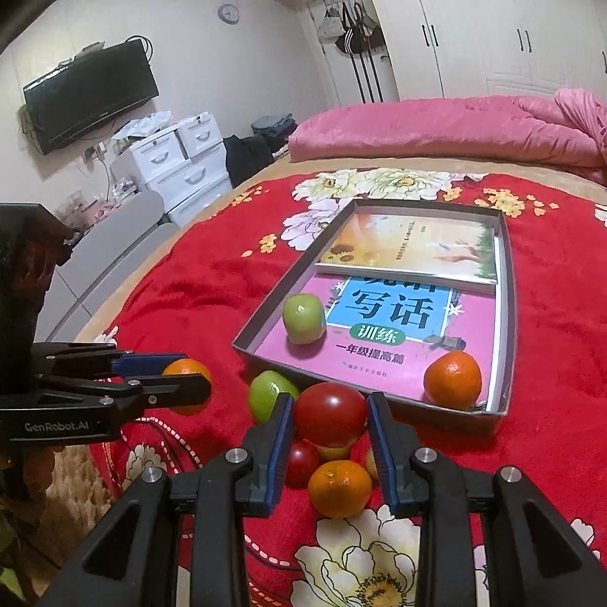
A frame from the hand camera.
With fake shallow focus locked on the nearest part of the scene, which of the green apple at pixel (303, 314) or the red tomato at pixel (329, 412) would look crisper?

the red tomato

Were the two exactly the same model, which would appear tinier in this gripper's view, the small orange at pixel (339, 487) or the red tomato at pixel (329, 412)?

the small orange

